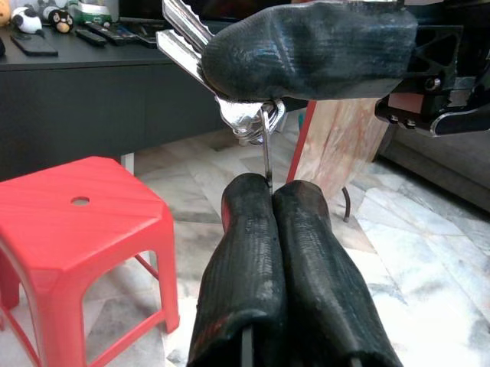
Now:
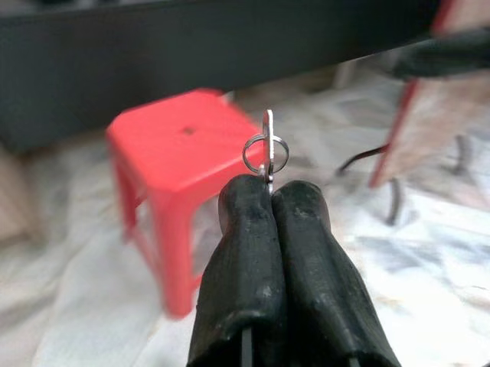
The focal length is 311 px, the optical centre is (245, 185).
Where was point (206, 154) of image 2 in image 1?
[102, 224]
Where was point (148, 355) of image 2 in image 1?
out of view
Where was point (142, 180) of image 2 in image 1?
[22, 259]
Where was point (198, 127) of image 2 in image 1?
[94, 194]
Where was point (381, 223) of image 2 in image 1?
hidden
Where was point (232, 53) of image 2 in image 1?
[135, 115]
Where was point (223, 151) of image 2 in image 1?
[122, 219]
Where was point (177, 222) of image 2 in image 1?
[66, 303]
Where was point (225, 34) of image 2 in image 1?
[127, 96]
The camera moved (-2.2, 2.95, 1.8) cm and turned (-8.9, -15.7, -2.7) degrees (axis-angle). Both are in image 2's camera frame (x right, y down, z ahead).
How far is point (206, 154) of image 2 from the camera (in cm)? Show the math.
In image 1: (102, 224)
Lens distortion: small
Without the rotation = (102, 224) rotated by (8.9, 15.7, 2.7) degrees = (196, 170)
Parallax in y = 170 - 154 = 16 px
Pixels from centre = 170 - 185 = -15 px
Depth = (focal length * move down - pixels from centre * move ahead) / parallax = (311 * 2.95 - (-15) * 1.8) / 16 = (917.45 - (-27)) / 16 = 944.45 / 16 = 59.0 cm
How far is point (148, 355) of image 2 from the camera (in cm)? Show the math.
In image 1: out of view, so can't triangulate
Estimated depth: about 73.6 cm
